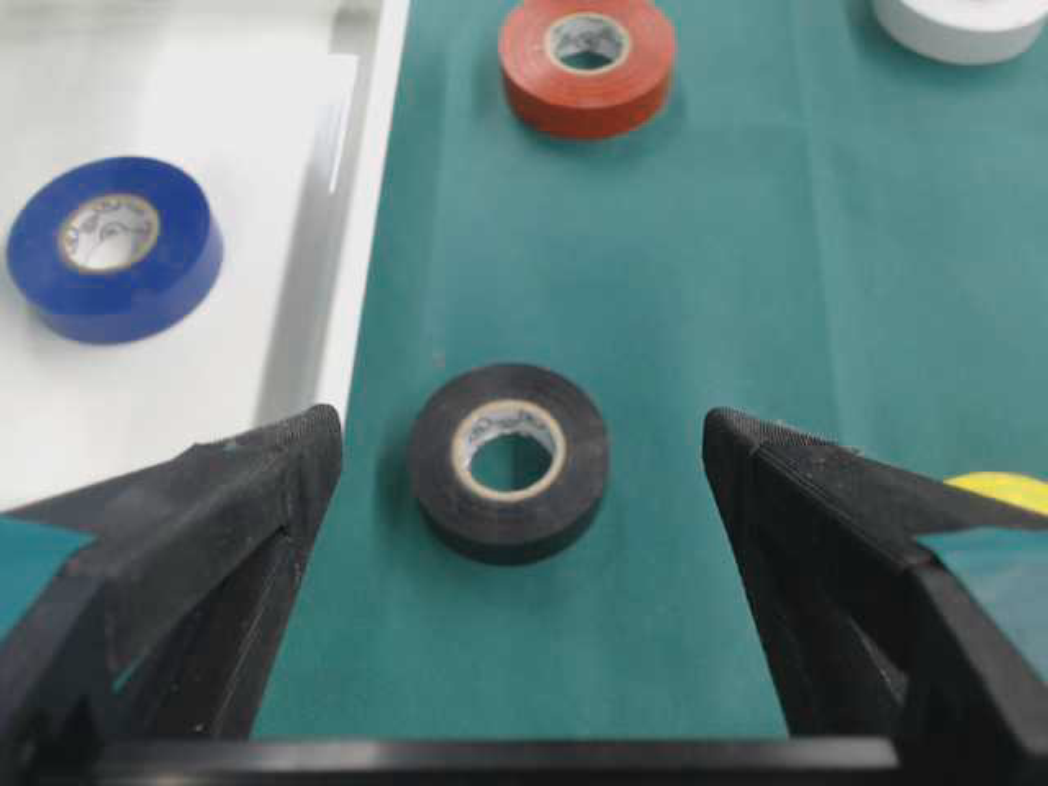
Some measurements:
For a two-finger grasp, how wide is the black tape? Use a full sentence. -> A grasp on the black tape requires a jaw opening of about 2.5 inches.
